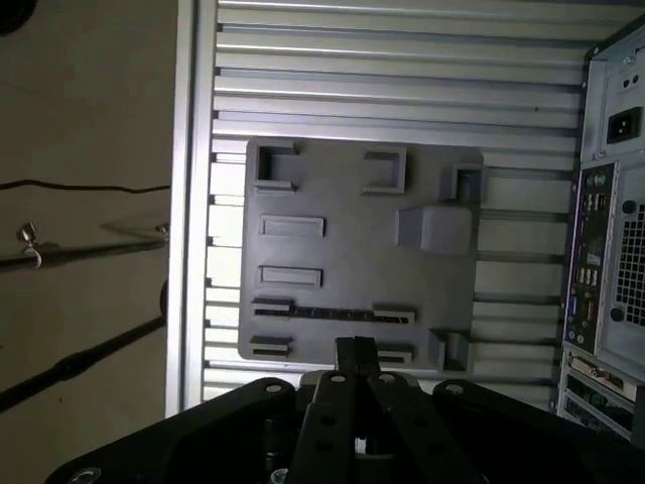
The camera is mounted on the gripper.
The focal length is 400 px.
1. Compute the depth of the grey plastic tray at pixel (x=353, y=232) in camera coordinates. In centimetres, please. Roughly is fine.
37 centimetres
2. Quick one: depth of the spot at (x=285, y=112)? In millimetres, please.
369 millimetres
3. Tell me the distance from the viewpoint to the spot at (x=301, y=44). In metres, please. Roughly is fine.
0.36 metres
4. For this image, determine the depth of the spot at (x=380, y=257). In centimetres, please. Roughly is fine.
37 centimetres
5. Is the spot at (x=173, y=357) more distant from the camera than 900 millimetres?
no
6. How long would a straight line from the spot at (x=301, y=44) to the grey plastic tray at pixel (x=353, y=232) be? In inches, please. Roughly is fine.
7 inches
